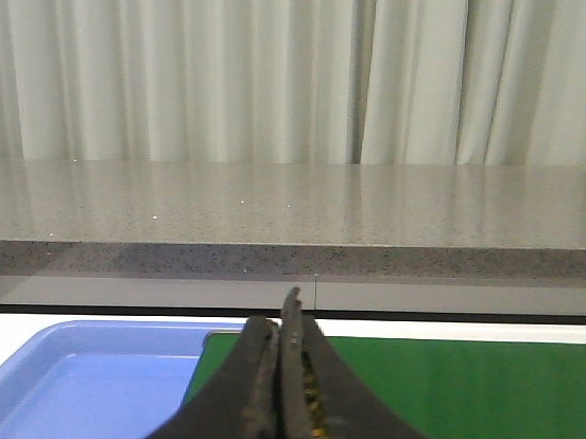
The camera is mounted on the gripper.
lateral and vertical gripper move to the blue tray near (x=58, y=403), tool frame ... 18.3 centimeters to the left; 21.7 centimeters down
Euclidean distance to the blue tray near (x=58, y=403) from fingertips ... 39.2 centimeters
